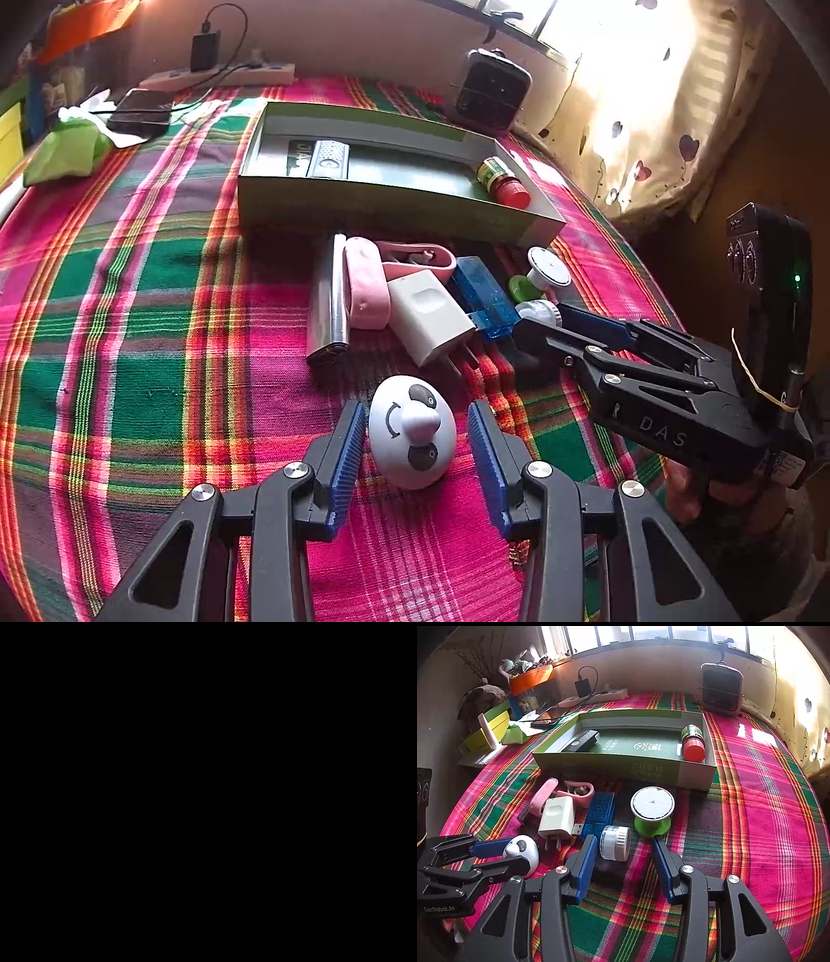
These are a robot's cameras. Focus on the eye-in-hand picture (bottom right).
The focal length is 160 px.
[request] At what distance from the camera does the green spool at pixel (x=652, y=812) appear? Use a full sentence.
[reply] The distance from the camera to the green spool at pixel (x=652, y=812) comes out to 4.6 inches.
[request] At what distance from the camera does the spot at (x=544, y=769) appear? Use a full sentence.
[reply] The distance from the camera to the spot at (x=544, y=769) comes out to 8.8 inches.
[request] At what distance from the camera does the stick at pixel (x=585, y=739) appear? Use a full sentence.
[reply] The distance from the camera to the stick at pixel (x=585, y=739) comes out to 8.8 inches.
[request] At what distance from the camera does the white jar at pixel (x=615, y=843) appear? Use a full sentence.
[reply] The distance from the camera to the white jar at pixel (x=615, y=843) comes out to 4.3 inches.
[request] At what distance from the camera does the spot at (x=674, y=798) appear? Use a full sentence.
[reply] The distance from the camera to the spot at (x=674, y=798) comes out to 6.2 inches.
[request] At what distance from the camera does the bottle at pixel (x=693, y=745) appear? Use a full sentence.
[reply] The distance from the camera to the bottle at pixel (x=693, y=745) comes out to 6.5 inches.
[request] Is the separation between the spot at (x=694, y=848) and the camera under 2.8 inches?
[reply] Nope.
